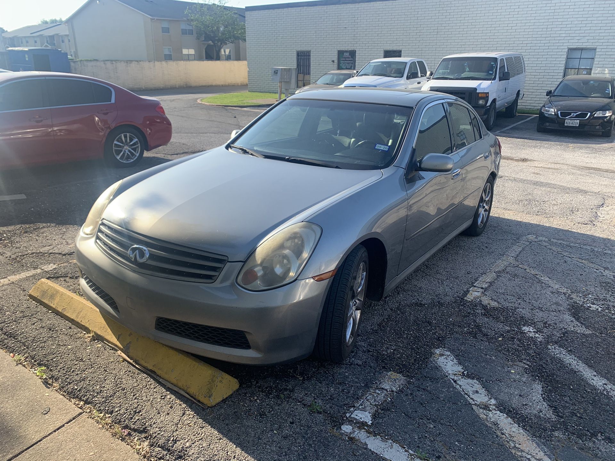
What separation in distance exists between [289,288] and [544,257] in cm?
376

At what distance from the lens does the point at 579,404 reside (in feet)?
9.50

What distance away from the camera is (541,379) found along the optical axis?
123 inches

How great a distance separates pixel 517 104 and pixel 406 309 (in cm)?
1669

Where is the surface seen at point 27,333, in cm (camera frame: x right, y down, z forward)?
(-193, 71, 332)

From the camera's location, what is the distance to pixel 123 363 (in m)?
3.06

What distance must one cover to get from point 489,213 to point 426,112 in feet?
8.14

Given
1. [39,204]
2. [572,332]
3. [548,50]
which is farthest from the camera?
[548,50]

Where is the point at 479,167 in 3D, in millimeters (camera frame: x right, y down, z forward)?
(1870, -685, 5246)

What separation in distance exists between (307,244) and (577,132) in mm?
15254

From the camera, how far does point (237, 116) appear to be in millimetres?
16938

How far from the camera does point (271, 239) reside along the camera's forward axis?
8.91 ft

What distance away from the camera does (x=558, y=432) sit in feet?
8.71

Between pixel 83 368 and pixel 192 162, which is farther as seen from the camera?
pixel 192 162

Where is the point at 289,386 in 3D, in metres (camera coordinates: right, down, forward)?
(-0.11, 0.96, 2.95)

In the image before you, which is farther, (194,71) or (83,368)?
(194,71)

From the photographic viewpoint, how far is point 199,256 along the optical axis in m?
2.69

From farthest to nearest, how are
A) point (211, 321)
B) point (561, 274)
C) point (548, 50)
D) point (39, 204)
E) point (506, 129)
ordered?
point (548, 50), point (506, 129), point (39, 204), point (561, 274), point (211, 321)

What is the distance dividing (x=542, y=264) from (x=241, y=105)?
1679cm

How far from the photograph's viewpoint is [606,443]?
8.46ft

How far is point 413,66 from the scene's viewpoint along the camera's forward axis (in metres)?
17.0

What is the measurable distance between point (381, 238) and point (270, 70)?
2633 cm

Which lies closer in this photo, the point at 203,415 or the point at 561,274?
the point at 203,415
